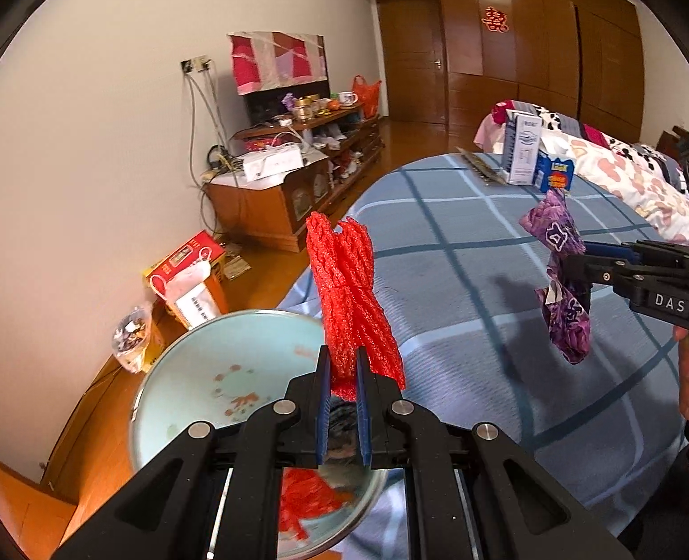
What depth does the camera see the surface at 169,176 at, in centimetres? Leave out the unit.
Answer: 102.9
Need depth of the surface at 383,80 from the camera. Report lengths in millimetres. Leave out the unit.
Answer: 3193
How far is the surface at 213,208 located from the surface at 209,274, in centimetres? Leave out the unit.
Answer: 56.7
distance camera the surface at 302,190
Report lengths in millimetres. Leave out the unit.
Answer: 1247
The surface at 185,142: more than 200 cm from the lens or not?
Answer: No.
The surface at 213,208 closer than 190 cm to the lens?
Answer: Yes.
